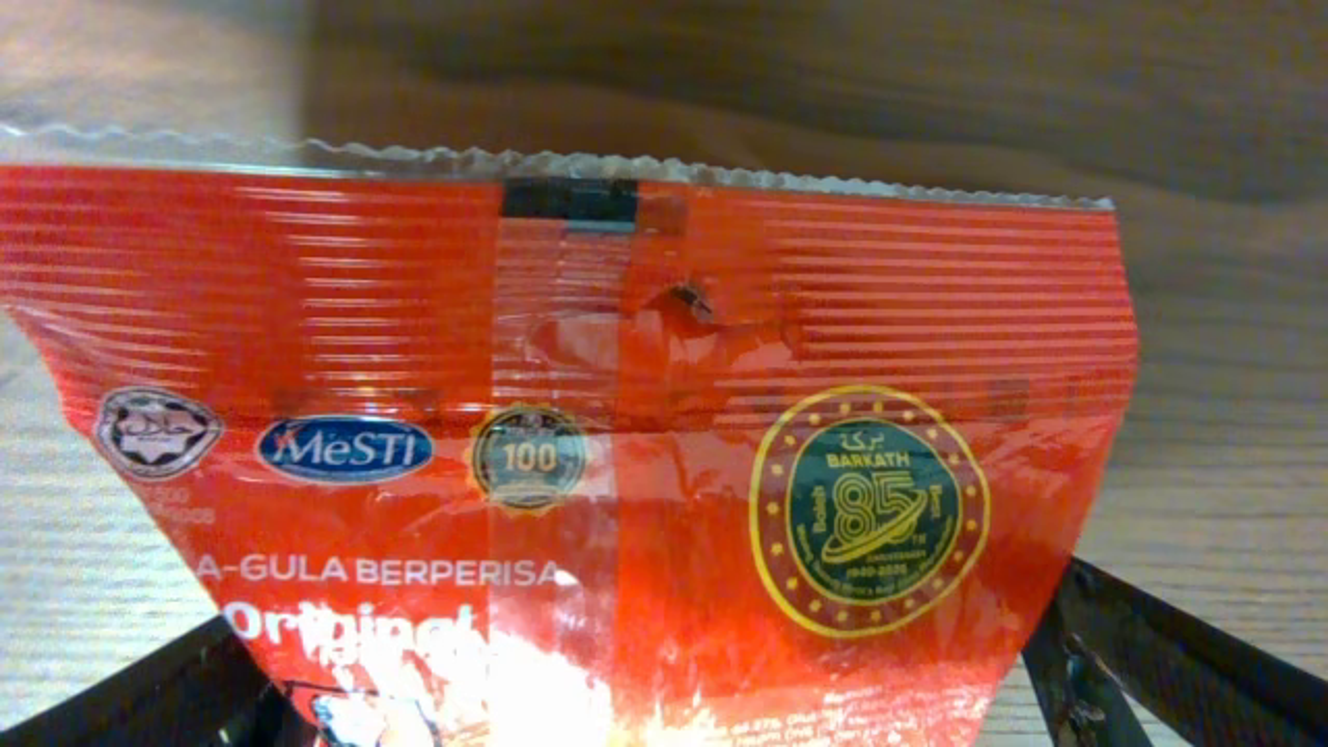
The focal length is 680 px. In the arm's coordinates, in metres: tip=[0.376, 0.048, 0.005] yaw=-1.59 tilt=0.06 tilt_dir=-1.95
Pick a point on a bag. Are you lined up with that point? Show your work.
Bag: pixel (606, 443)
Going straight down, the gripper lands at: (651, 537)
Offset right in the picture ≈ -0.005 m
Offset up in the picture ≈ 0.037 m
Picture right, in the arm's axes = (cos(yaw), sin(yaw)) = (cos(-1.59), sin(-1.59)) = (-0.019, -1.000)
Picture up, in the arm's axes = (-sin(yaw), cos(yaw)) = (1.000, -0.019)
Move = offset right × picture right + offset up × picture up = -0.005 × (-0.019, -1.000) + 0.037 × (1.000, -0.019) = (0.037, 0.004) m
New position = tip + move = (0.376, 0.048) + (0.037, 0.004) = (0.413, 0.052) m
Length of the move = √(0.037² + 0.004²) = 0.037 m
Lined up (within 0.02 m)? 0.037 ≥ 0.02, so no
